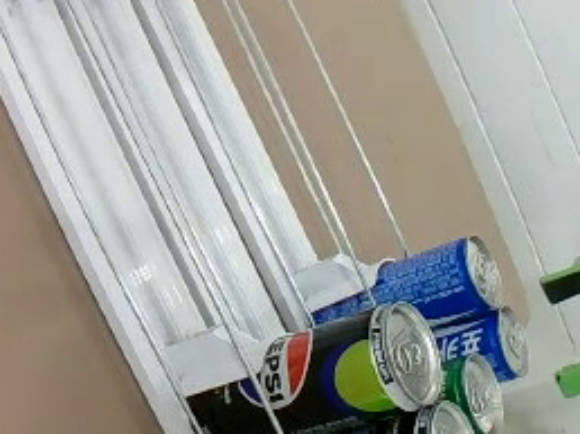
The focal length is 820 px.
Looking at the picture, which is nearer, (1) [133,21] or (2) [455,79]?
(1) [133,21]

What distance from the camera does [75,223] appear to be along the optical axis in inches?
17.00

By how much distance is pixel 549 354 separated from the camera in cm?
200.2

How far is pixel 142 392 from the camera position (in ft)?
1.448

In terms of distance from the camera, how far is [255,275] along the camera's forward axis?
548 mm

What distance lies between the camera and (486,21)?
76.15 inches

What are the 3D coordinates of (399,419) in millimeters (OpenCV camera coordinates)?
(53, 99, 389)

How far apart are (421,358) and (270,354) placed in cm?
7.8

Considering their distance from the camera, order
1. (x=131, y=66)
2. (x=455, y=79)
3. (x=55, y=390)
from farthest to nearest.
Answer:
(x=455, y=79) → (x=131, y=66) → (x=55, y=390)

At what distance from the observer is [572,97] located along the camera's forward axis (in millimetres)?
1876

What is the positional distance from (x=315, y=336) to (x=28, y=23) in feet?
0.809

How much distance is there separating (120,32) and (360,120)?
0.319 metres

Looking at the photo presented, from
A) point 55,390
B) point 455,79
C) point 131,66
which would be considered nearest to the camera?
point 55,390

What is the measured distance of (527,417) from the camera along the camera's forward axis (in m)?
2.098

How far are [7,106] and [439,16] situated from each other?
1.707m

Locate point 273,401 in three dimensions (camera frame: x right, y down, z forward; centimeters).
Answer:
(-0.9, 9.3, 40.4)

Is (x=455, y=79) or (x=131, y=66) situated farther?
(x=455, y=79)

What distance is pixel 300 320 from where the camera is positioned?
573 mm

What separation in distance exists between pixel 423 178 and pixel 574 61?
1173mm

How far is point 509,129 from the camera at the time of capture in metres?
1.976

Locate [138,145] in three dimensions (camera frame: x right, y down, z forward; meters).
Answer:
(-0.093, -0.045, 0.492)

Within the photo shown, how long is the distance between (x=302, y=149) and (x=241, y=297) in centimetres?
18.3
